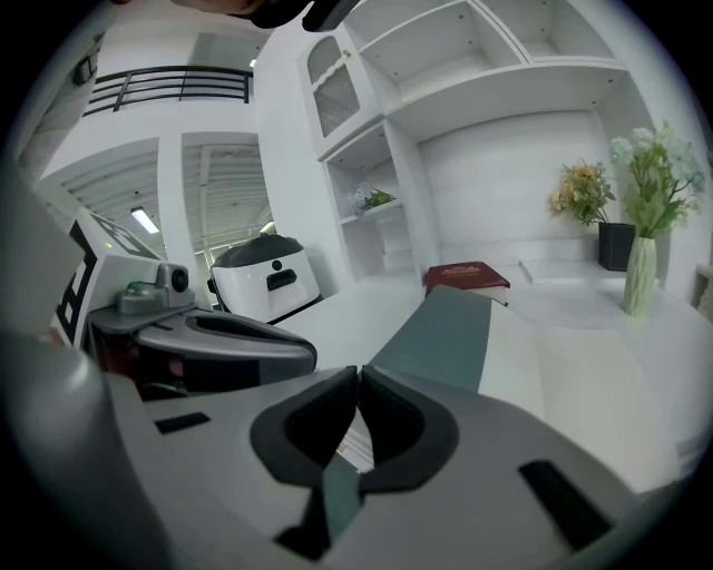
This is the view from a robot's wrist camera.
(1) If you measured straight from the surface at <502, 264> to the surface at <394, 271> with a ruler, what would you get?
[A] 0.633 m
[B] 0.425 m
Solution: [B]
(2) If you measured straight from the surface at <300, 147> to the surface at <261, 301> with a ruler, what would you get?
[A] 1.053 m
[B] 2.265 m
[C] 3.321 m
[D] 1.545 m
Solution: [A]
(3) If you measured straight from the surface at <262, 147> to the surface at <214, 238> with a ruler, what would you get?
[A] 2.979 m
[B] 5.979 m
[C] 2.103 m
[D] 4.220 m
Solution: [D]
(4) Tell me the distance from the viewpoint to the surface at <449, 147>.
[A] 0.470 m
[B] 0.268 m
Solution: [A]
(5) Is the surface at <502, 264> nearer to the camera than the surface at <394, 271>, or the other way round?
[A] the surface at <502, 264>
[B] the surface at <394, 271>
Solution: [A]
